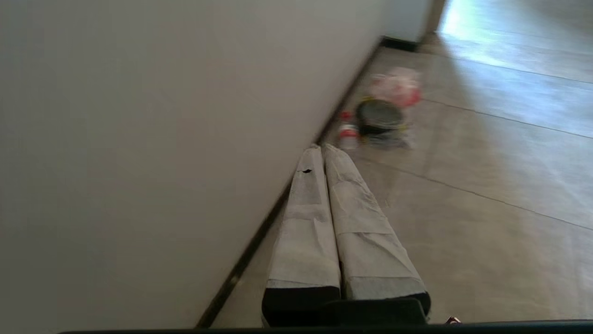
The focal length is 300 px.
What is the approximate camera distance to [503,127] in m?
1.119

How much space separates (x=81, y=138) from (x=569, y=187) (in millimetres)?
1229

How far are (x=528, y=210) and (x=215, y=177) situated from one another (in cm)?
89.2

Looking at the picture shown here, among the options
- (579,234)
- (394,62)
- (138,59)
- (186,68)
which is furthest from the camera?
(394,62)

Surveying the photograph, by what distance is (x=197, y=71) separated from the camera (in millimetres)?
442

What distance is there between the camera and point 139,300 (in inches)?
18.76

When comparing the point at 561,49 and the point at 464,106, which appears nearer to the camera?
the point at 464,106

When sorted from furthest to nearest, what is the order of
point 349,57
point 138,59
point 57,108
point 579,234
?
point 349,57
point 579,234
point 138,59
point 57,108

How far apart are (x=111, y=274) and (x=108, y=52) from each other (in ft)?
0.943

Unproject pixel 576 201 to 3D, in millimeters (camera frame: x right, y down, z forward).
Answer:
(826, 102, 899)

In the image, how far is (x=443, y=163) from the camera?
101.9cm

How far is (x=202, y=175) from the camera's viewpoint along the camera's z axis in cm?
53.0

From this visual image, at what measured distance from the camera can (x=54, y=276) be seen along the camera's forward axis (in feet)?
1.103

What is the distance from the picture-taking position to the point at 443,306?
0.723 metres

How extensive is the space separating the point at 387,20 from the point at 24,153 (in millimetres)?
1529

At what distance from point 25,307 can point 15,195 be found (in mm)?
130

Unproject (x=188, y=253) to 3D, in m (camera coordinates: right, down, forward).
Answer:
(-0.201, 0.161, 0.564)

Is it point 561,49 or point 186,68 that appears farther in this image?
point 561,49

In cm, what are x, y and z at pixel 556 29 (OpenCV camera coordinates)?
(134.3, -71.1, 158.9)

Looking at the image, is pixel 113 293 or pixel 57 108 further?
pixel 113 293

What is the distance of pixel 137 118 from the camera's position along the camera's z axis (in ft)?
1.225

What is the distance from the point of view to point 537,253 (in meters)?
0.798

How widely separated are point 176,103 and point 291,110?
0.410 metres
